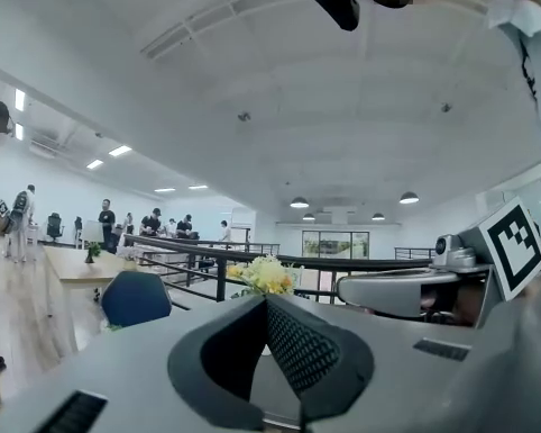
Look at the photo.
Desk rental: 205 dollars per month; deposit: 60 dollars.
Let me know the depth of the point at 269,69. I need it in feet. 6.8 ft
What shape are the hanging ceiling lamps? Dome-shaped
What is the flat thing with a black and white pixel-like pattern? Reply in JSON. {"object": "fiducial marker"}
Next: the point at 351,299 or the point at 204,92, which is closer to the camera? The point at 351,299
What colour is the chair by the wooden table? The chair is dark blue.
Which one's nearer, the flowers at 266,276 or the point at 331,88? The flowers at 266,276
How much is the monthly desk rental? 205 dollars
